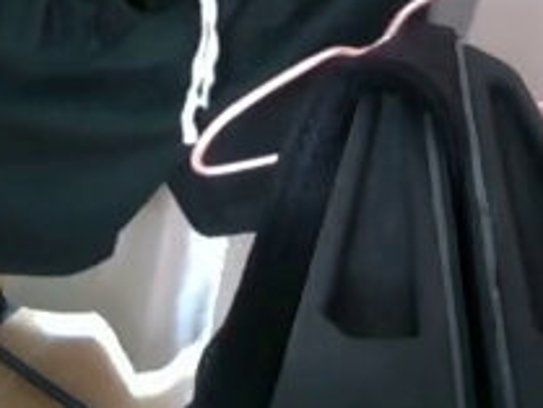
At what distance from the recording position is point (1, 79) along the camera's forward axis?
2.114 feet

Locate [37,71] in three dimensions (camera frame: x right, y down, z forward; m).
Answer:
(-0.166, -0.097, 0.626)

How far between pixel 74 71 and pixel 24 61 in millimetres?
40

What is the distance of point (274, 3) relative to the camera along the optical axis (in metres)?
0.663

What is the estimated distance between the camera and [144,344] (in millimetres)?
1388

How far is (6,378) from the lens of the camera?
1.428m

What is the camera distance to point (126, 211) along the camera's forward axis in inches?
31.82

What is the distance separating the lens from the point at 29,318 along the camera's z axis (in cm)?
149.8

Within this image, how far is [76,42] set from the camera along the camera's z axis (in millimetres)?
612

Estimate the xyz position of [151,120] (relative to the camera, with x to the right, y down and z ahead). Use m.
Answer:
(-0.096, -0.071, 0.716)

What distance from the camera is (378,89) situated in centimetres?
10.9

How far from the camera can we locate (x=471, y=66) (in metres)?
0.108

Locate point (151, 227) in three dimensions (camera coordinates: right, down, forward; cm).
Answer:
(-15.9, 2.9, 120.7)
